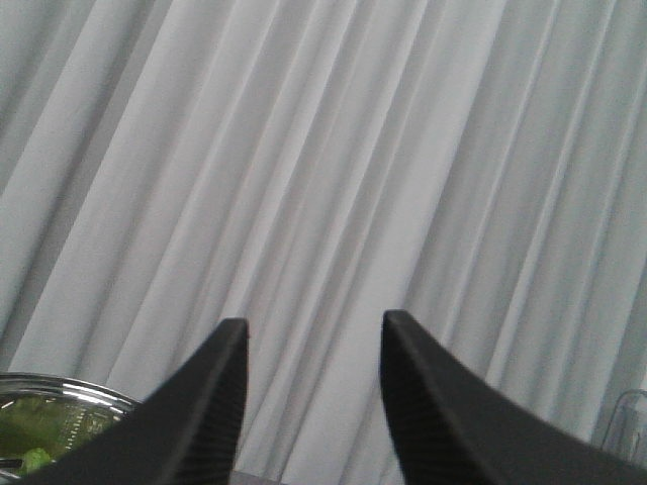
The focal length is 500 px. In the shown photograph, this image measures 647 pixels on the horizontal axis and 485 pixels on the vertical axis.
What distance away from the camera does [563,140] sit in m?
1.01

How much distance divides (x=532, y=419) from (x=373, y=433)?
3.054 feet

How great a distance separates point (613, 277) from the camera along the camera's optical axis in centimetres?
103.9

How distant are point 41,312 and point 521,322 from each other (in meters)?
0.87

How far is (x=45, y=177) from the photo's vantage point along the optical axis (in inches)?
31.25

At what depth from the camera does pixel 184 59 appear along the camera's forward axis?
2.735 ft

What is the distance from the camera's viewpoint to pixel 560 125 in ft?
3.31

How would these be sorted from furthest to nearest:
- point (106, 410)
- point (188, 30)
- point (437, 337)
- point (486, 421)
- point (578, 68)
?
point (578, 68), point (437, 337), point (188, 30), point (106, 410), point (486, 421)

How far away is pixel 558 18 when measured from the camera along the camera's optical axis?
1.01m

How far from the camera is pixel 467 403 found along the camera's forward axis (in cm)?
7.8

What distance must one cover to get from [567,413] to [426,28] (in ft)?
2.71

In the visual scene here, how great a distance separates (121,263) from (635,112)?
1.05 metres

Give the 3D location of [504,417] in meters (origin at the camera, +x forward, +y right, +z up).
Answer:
(0.074, 0.028, -0.029)

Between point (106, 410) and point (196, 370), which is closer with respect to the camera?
point (196, 370)

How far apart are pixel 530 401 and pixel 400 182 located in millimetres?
511

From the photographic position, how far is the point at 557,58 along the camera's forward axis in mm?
1007

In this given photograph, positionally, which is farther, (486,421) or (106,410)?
(106,410)

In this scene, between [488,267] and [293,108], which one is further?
[488,267]

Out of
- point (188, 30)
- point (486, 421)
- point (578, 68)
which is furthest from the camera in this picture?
point (578, 68)

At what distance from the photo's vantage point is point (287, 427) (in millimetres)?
889

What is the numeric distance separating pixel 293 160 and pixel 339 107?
0.436ft

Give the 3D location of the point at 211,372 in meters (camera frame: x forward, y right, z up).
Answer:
(0.088, -0.018, -0.027)

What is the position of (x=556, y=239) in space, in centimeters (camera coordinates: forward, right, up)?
(101.5, 49.3, -3.8)
